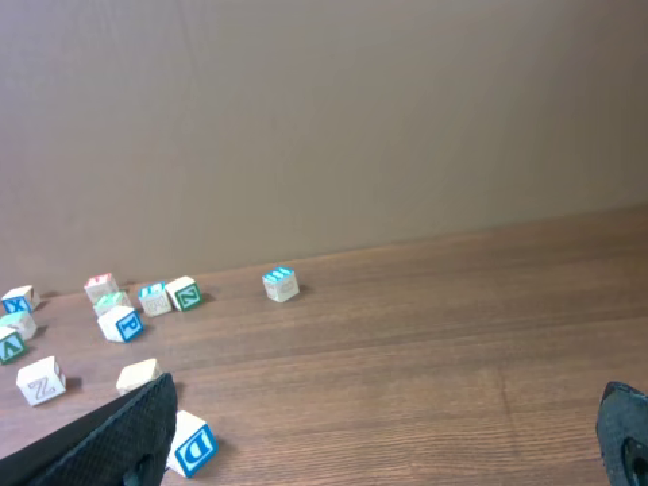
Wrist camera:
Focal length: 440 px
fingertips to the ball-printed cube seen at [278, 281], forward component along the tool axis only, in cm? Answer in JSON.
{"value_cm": 38.3}
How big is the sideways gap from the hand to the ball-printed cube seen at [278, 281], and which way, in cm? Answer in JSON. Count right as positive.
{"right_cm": -13.2}
